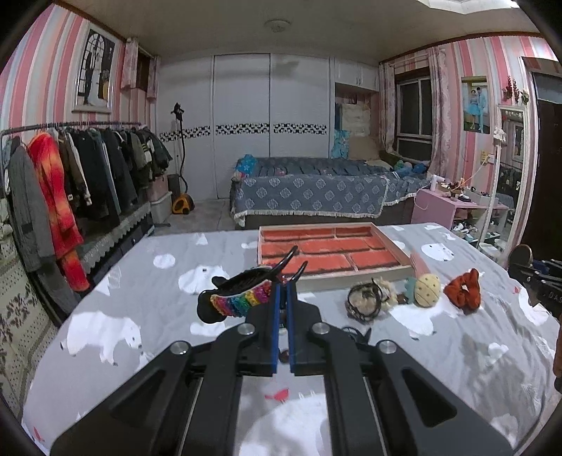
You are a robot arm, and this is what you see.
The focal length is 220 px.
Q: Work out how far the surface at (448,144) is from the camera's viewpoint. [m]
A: 1.84 m
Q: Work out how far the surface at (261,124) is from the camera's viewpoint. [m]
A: 3.22 m
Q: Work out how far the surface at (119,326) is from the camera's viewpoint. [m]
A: 0.27 m
